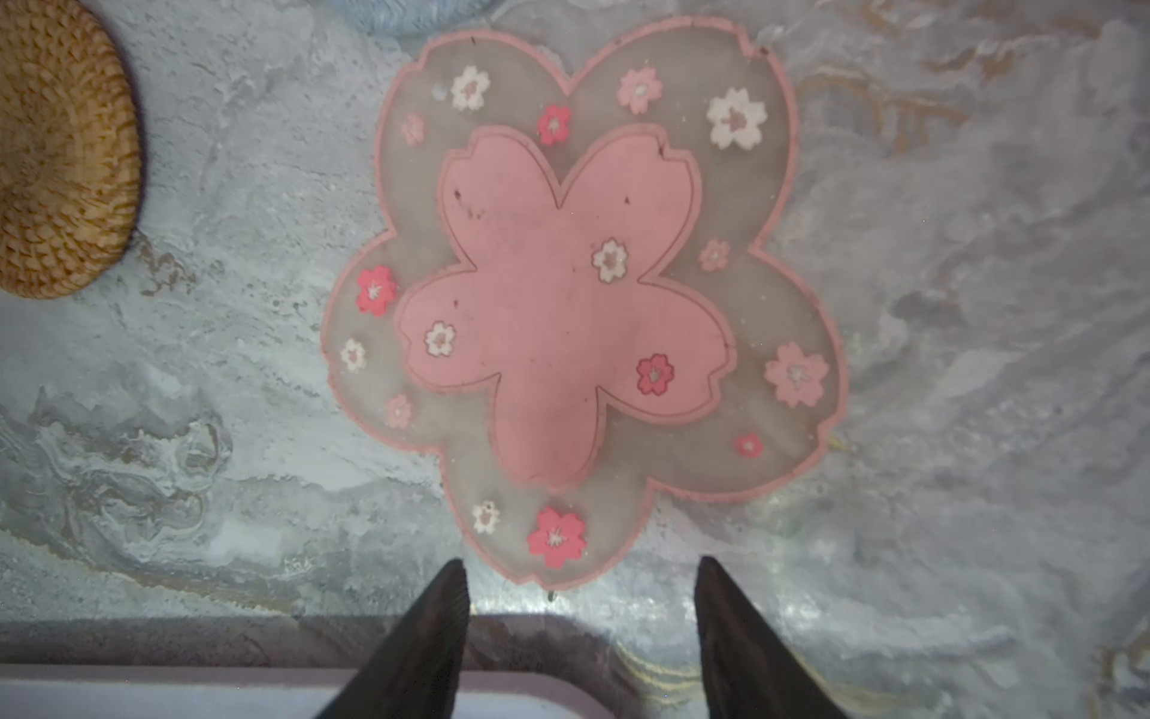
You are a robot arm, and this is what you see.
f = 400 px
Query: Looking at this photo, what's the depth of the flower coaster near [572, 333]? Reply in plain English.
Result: Approximately 11.7 cm.
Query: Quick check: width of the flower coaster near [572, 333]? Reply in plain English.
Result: Maybe 14.0 cm.
